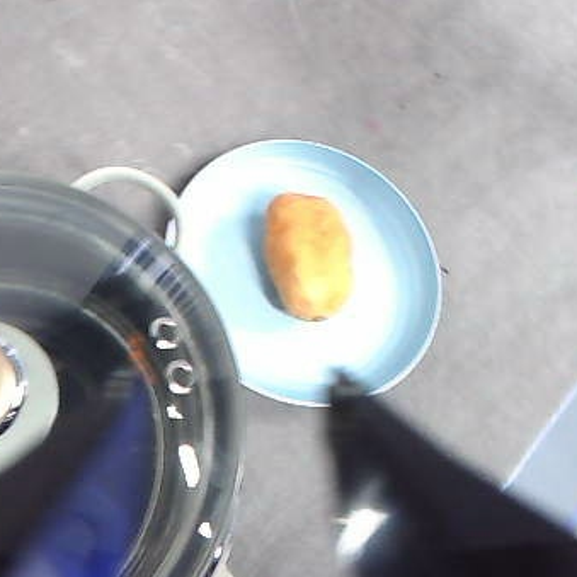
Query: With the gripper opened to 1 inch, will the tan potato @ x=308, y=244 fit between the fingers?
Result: no
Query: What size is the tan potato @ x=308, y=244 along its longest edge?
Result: 3.4 inches
